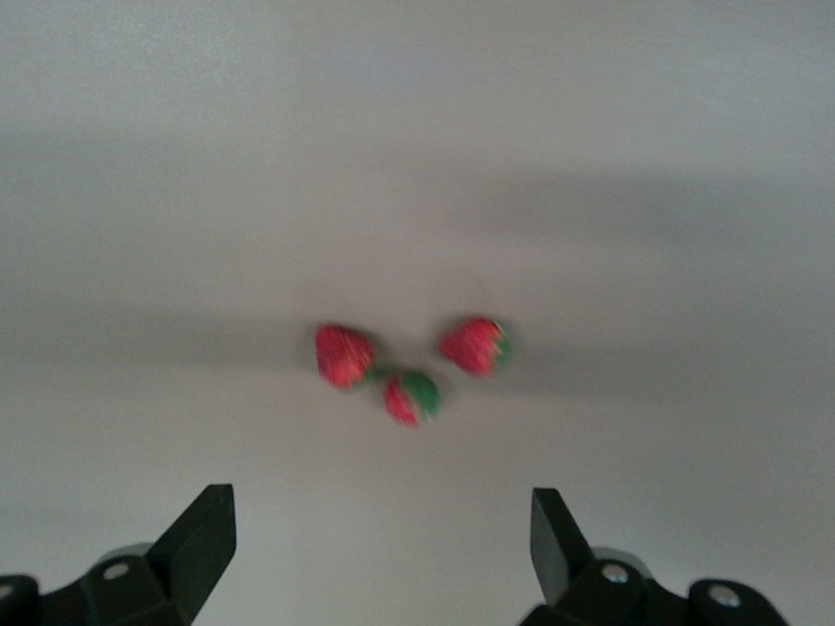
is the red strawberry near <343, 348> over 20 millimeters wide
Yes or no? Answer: yes
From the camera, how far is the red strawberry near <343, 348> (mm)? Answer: It's about 275 millimeters away.
